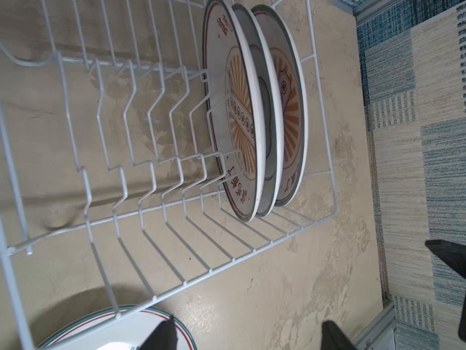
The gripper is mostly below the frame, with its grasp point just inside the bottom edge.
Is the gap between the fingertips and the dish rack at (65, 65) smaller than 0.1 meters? No.
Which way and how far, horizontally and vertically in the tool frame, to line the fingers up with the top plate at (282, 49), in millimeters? Move the gripper 27 millimeters to the right and 95 millimeters up.
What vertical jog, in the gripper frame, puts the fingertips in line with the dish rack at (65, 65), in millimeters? Go 84 millimeters up.
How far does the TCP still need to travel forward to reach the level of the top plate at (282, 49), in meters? About 0.175 meters.
